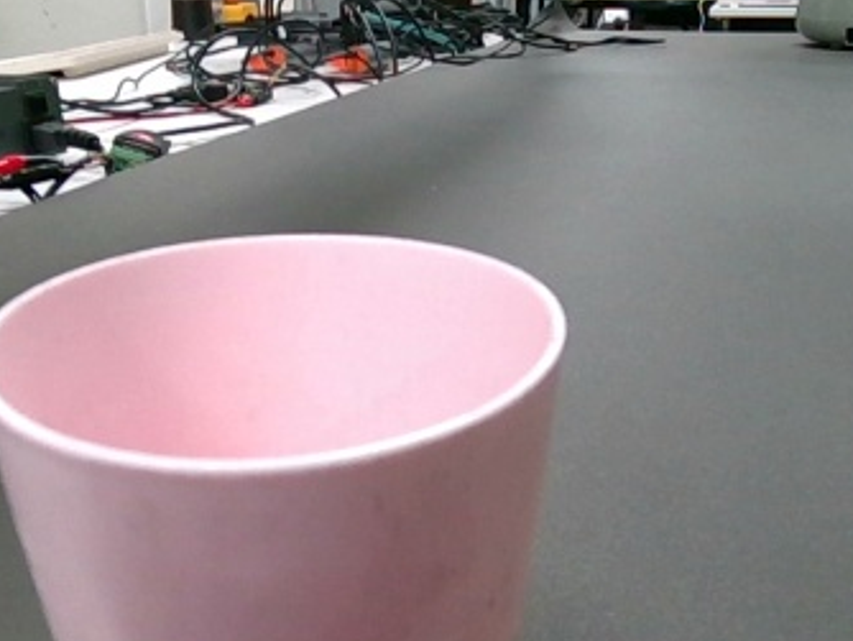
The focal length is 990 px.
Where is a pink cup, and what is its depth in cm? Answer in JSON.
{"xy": [271, 606], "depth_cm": 9.7}
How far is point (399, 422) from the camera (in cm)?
15.2
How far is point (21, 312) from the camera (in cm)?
11.9
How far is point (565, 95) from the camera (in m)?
0.925
